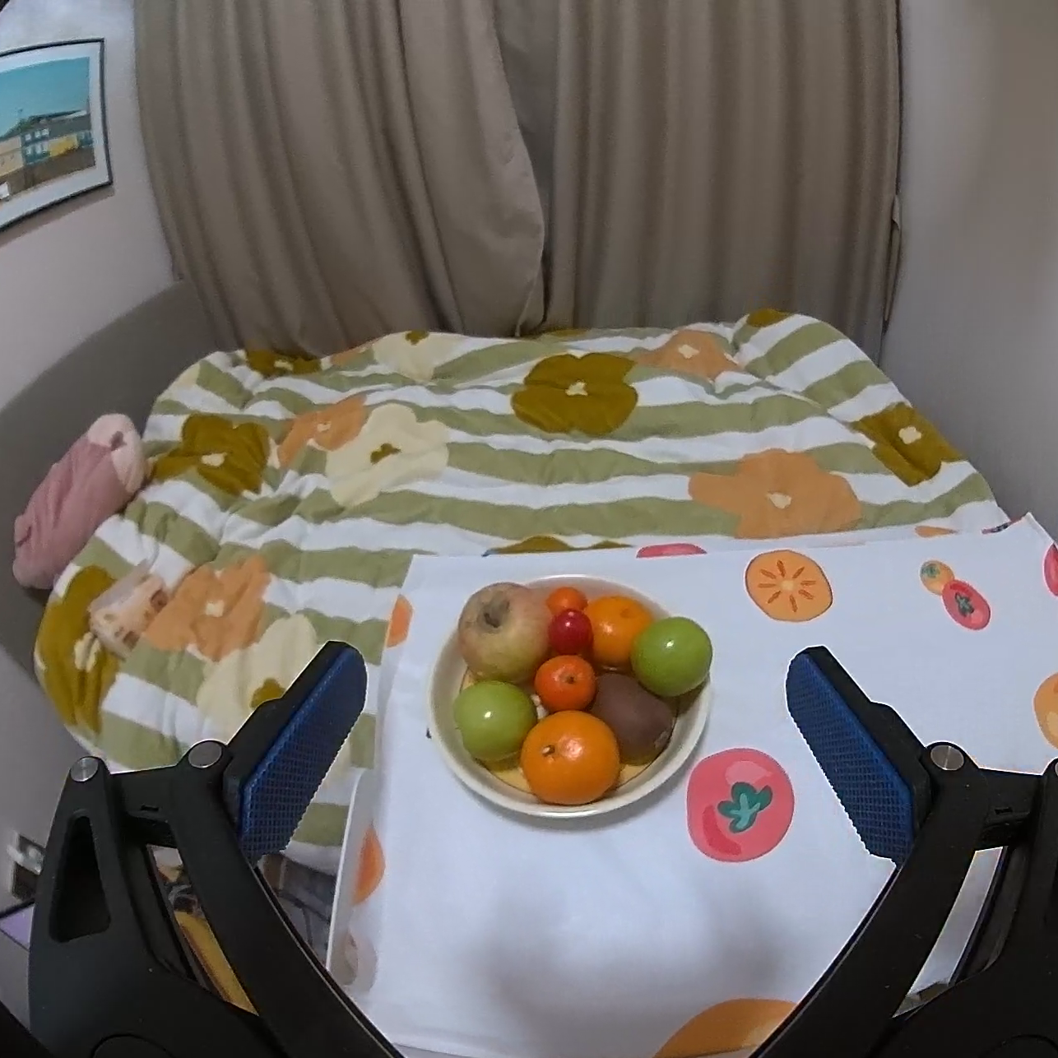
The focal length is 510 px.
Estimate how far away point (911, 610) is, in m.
0.39
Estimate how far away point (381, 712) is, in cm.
34.0
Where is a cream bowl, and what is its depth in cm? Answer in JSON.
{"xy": [688, 744], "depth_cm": 29.1}
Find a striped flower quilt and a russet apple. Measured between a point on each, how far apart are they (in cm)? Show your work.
Striped flower quilt: pixel (565, 460), depth ≈ 88.7 cm
Russet apple: pixel (501, 632), depth ≈ 33.1 cm
Gap in the image plane ≈ 16.5 cm
Depth gap = 88.7 - 33.1 = 55.6 cm
Straight-line distance = sqrt(gap in the image plane^2 + depth gap^2) = sqrt(16.5^2 + 55.6^2) = 58.0 cm
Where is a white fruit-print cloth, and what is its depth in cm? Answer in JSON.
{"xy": [582, 904], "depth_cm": 23.9}
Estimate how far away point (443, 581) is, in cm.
45.6
